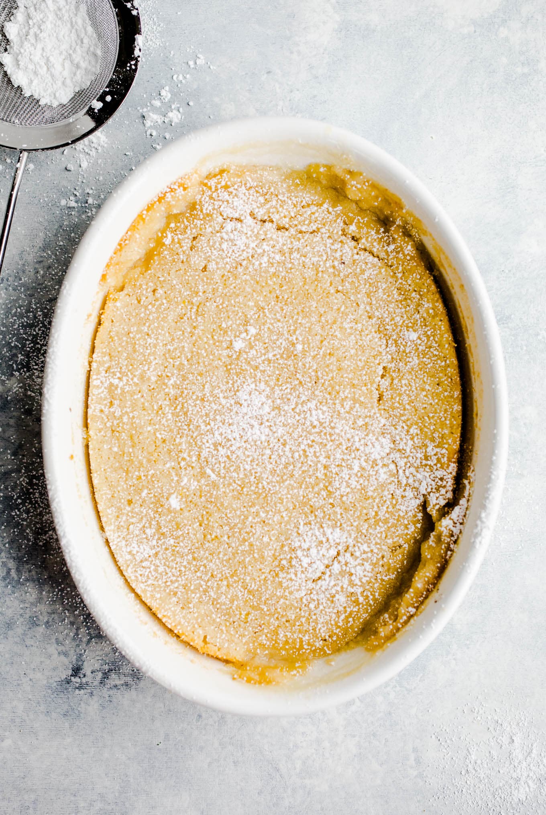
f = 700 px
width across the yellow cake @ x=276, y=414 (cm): 16
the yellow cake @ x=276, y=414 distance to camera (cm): 30
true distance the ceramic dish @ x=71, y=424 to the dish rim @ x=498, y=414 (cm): 18
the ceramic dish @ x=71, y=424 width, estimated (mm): 192
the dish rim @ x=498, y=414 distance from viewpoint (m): 0.29
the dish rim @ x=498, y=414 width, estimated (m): 0.19
